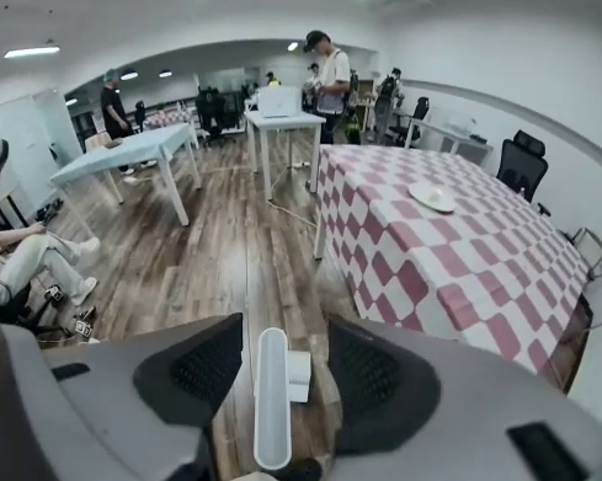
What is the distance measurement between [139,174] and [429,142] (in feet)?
17.148

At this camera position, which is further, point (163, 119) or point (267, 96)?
point (163, 119)

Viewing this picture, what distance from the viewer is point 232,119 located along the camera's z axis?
362.3cm

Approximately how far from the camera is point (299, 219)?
1600 mm

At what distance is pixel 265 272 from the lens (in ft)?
3.916

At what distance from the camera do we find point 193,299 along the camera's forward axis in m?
1.005

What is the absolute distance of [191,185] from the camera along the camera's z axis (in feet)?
6.529

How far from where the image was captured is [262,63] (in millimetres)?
3465

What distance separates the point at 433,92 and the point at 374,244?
12.937 feet

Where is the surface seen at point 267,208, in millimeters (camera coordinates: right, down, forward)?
(-310, -298, 1693)

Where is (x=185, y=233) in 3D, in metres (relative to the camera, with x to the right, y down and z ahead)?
(-0.975, -0.051, 1.399)

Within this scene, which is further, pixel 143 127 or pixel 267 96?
pixel 143 127

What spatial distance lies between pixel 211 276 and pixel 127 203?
1.730 m

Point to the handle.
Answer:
(272, 400)

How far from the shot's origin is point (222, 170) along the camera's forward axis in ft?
7.505

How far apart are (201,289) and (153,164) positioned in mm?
2972

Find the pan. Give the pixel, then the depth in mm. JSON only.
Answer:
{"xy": [298, 375], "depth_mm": 723}

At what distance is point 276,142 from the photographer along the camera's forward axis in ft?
10.821

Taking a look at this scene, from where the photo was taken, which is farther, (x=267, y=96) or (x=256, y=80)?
(x=256, y=80)
